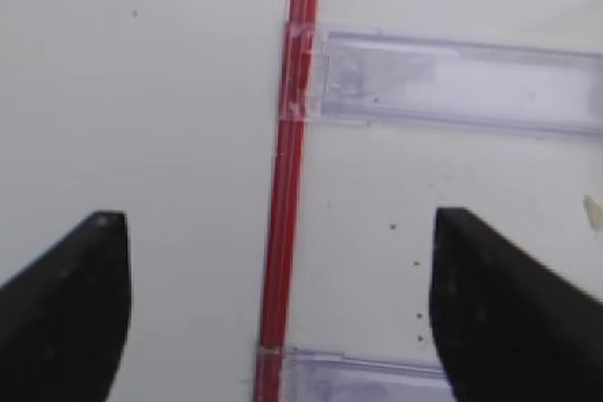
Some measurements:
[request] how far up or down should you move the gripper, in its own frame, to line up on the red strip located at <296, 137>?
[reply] Down by 0.039 m.
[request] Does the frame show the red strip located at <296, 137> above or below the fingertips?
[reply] Above.
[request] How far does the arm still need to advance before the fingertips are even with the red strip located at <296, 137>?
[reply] Roughly 0.140 m.
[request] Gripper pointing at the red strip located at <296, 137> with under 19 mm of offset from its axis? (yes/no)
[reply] No.
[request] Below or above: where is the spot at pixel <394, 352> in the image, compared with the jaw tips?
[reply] Below.
